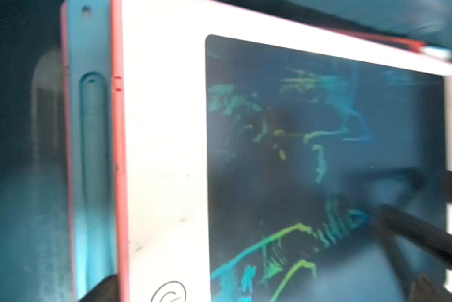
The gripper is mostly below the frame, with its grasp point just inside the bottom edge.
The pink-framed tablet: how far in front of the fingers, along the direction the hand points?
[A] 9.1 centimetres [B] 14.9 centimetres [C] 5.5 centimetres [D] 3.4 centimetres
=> C
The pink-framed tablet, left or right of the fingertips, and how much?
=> left: 0.2 centimetres
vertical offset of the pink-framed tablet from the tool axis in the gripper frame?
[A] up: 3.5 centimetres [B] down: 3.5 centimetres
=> A
